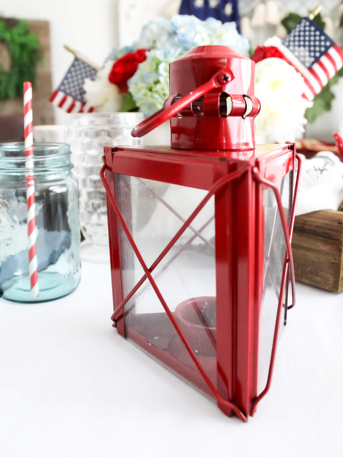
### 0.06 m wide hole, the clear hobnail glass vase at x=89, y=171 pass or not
No

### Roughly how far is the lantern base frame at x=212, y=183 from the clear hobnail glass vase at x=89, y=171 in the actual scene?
About 0.284 m

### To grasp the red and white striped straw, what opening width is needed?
About 0.005 m

